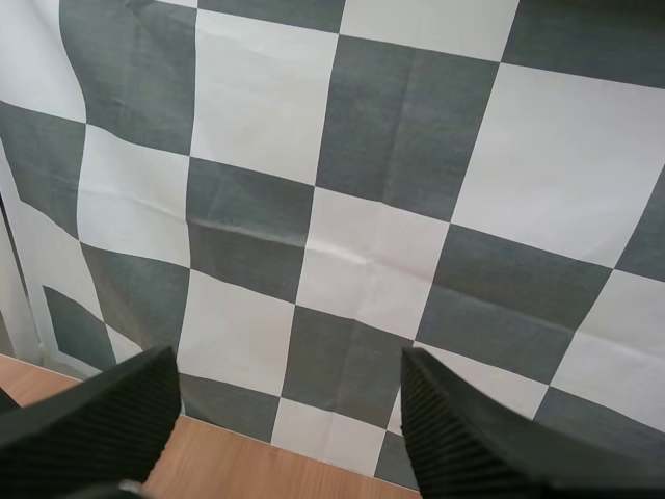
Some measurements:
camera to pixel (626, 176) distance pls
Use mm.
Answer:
356 millimetres.
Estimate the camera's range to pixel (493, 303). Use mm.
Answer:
441 millimetres.
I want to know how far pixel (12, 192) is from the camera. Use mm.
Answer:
602 millimetres.
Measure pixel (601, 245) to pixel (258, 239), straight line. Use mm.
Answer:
370 millimetres.
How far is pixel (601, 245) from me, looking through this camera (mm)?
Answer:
381 millimetres.
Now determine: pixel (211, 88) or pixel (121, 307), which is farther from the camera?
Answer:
Pixel (121, 307).
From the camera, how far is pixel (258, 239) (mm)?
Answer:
502 millimetres.
